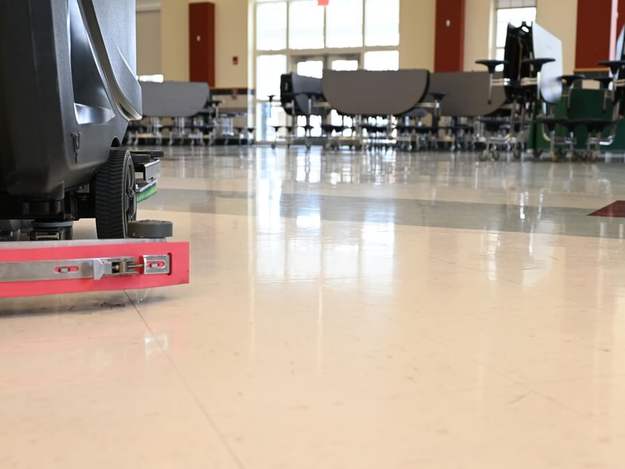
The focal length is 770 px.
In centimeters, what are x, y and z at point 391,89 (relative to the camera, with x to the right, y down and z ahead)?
(117, -215, 1146)

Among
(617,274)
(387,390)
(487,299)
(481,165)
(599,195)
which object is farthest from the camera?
(481,165)

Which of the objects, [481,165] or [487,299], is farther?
[481,165]

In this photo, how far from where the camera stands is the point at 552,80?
879 centimetres

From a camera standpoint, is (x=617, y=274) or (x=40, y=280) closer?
(x=40, y=280)

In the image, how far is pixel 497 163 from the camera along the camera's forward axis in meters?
7.83

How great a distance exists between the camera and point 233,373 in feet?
3.41

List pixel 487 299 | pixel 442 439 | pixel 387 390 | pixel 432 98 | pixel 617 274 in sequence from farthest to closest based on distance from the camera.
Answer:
pixel 432 98 > pixel 617 274 > pixel 487 299 > pixel 387 390 > pixel 442 439

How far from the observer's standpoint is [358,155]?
33.0 ft

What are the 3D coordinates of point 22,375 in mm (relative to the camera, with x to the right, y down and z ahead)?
(-385, 187, 1027)

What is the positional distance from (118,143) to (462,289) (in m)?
1.00

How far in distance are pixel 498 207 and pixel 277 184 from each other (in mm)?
1660

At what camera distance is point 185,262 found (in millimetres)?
1443

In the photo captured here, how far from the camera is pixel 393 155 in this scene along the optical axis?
1037 cm

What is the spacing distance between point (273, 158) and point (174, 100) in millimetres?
6184

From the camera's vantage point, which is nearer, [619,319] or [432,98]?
[619,319]

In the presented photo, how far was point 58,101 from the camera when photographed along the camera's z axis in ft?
4.44

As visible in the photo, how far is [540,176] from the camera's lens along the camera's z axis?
5.76 m

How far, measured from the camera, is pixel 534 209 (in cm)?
323

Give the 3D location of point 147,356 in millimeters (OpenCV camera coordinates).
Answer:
(-238, 177, 1114)

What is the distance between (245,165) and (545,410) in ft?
21.1

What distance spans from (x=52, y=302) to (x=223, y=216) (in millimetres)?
1461

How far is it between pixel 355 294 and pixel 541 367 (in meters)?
0.53
